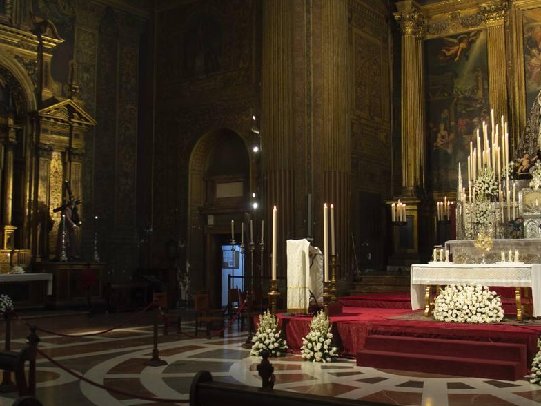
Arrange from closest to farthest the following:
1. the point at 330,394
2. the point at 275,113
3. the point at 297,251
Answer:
the point at 330,394 → the point at 297,251 → the point at 275,113

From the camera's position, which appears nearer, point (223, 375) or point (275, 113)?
point (223, 375)

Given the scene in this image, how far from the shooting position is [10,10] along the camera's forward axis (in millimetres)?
16560

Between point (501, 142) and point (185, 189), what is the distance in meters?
8.25

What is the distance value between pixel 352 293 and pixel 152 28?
9.93 m

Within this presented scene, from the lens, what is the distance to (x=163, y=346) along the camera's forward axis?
1097 cm

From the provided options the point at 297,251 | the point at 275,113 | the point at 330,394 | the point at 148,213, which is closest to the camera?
the point at 330,394

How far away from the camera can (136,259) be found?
1909 cm

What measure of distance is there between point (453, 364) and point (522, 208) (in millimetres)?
6112

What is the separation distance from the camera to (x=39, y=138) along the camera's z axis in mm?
16809

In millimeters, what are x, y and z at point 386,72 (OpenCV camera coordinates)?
(3119, -3513, 18462)

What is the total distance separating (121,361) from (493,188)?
27.4 feet

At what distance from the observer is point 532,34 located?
16.7 meters

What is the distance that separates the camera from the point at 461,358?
8.55 meters

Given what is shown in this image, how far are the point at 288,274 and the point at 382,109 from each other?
836cm

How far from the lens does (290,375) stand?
27.4 feet

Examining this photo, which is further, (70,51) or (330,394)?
(70,51)

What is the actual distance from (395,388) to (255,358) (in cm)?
266

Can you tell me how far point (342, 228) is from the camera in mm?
15578

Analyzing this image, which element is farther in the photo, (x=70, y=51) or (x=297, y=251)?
(x=70, y=51)

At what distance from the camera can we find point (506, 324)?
30.2 feet

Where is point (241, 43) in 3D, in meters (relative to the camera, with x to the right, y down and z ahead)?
(-0.77, -4.16, 17.87)

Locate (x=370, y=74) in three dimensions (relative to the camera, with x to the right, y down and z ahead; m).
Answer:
(2.59, -3.34, 17.75)
